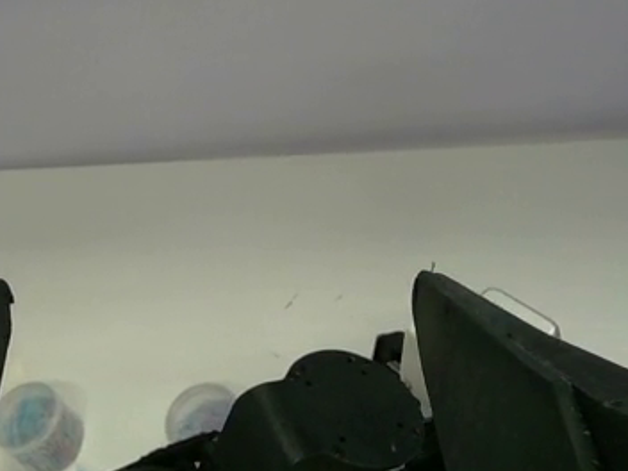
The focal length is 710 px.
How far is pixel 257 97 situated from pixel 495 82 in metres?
0.23

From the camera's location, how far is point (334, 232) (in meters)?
0.68

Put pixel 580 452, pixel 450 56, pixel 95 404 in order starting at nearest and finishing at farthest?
pixel 580 452 < pixel 95 404 < pixel 450 56

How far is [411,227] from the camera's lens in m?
0.67

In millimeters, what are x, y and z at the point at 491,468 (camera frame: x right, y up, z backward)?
(26, -35, -111)

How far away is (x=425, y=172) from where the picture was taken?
2.328ft

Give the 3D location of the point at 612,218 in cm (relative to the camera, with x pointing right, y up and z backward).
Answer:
(25.3, 1.5, -63.1)

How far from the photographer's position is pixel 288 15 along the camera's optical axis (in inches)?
25.13

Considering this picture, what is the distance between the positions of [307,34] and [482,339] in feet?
1.89

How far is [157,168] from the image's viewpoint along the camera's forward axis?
79.1 cm

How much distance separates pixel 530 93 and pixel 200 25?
316 millimetres

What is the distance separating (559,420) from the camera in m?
0.09

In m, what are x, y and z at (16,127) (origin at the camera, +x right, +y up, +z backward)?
(-0.353, 0.128, -0.800)

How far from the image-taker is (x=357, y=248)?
0.66 m

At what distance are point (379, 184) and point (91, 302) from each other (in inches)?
12.08

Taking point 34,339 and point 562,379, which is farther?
point 34,339

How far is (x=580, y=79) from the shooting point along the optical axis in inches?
25.74

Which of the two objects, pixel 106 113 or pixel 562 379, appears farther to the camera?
pixel 106 113

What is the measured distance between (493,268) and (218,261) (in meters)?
0.25

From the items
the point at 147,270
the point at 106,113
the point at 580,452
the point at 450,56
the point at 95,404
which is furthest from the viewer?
the point at 106,113

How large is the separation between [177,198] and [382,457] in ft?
1.75

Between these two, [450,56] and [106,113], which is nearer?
[450,56]

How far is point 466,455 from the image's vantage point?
4.80 inches
